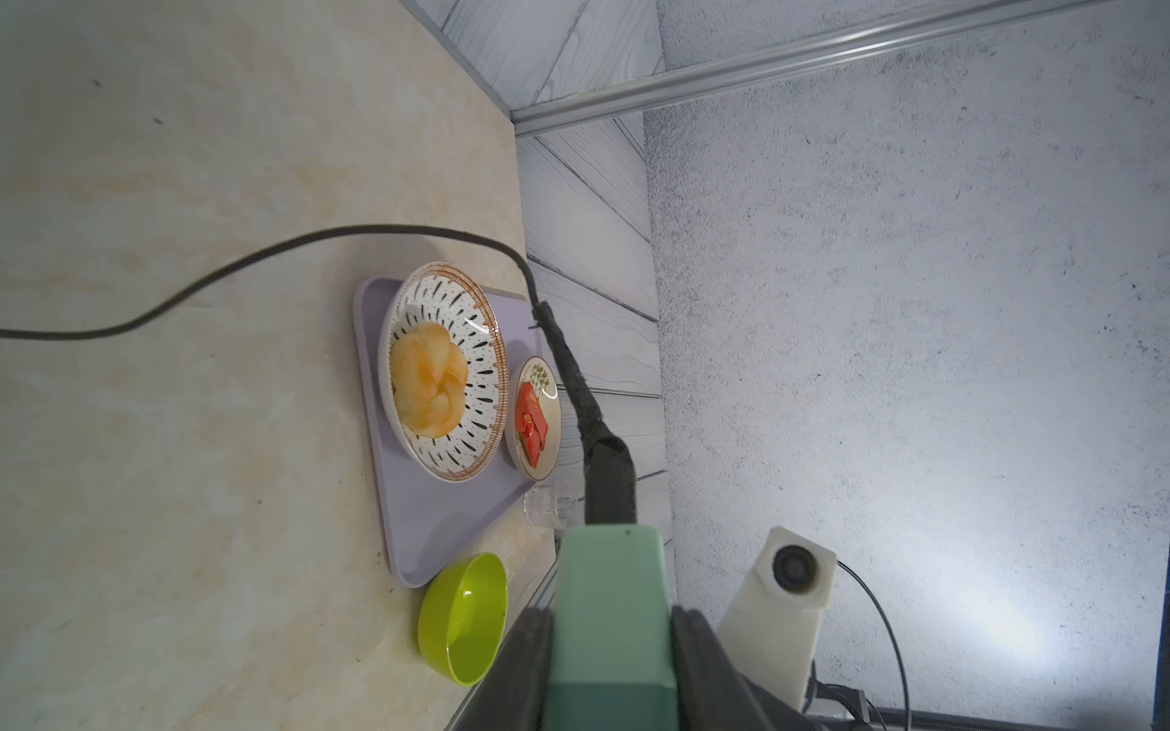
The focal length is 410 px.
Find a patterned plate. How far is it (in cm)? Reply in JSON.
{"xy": [440, 295], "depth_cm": 42.8}
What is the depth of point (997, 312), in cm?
60.2
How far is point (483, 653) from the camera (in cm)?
42.8
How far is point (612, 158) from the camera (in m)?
0.68
